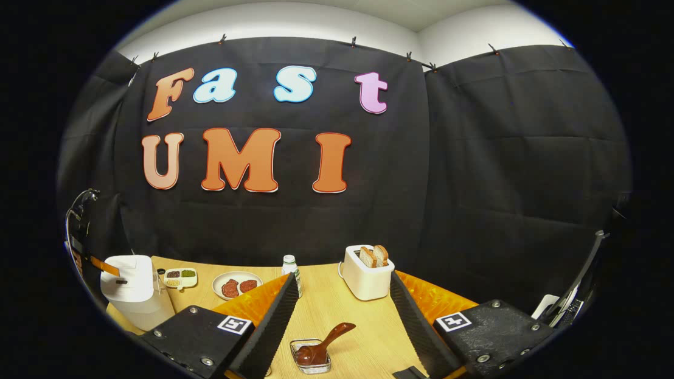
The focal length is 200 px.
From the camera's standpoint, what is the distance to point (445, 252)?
88.9 cm

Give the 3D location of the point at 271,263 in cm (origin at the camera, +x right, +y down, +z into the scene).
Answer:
(-33.3, 42.4, 88.9)

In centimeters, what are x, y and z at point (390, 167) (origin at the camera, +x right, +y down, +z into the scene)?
(27.9, -13.0, 99.3)

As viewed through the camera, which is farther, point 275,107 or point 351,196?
point 351,196

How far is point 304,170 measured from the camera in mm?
876

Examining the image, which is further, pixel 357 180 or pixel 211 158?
pixel 357 180

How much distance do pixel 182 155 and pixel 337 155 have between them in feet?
2.48

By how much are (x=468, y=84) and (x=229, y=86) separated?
1243mm

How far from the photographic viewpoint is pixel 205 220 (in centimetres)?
76.9

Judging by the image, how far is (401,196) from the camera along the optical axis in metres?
1.04

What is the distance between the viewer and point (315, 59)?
0.80 m

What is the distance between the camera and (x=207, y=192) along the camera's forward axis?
0.76 meters

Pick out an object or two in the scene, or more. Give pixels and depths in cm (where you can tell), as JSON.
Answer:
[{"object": "rice cooker", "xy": [132, 288]}, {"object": "worktop", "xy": [345, 312], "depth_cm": 50.3}, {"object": "chopstick holder", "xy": [322, 367]}]

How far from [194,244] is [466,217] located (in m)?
1.38

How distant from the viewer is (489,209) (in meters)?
0.69

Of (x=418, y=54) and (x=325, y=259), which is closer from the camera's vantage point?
(x=325, y=259)

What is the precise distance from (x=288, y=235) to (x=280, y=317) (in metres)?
0.84

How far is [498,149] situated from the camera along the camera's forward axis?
0.65 meters
